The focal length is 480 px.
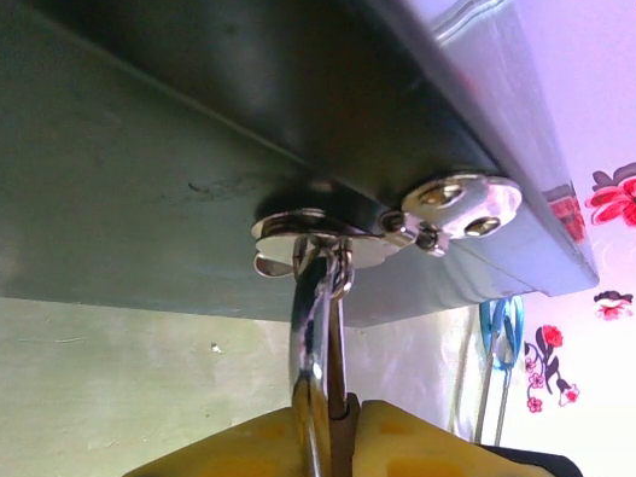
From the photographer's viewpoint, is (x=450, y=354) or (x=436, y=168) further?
(x=450, y=354)

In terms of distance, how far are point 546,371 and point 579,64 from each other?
0.43m

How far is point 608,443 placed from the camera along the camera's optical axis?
0.57 meters

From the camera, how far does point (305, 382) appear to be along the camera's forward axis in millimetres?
71

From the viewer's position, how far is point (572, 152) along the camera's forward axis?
2.132 feet

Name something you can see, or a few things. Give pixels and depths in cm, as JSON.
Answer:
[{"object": "clasp", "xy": [336, 222], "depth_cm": 8.1}]

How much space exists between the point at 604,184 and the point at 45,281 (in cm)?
68.2

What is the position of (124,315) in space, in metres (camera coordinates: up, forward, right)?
(-0.023, 0.139, -0.057)

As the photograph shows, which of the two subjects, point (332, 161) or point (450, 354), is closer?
point (332, 161)

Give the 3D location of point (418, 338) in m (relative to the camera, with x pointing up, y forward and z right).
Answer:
(-0.066, 0.311, 0.066)

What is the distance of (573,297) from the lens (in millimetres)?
619

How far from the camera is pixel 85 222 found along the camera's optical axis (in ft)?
0.26

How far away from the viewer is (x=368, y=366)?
0.25 m

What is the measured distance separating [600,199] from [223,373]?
61.7 cm

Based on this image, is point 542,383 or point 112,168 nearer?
point 112,168

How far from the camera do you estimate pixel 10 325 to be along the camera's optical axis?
0.11 meters

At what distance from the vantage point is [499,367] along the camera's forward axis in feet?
1.46

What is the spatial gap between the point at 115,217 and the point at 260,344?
116 mm
